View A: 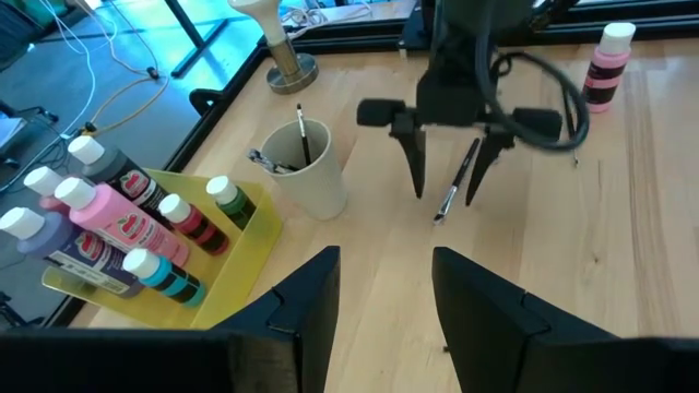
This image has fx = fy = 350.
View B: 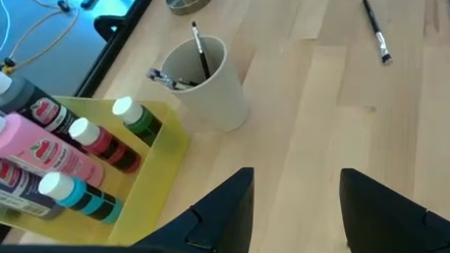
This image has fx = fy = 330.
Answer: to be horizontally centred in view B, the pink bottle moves right.
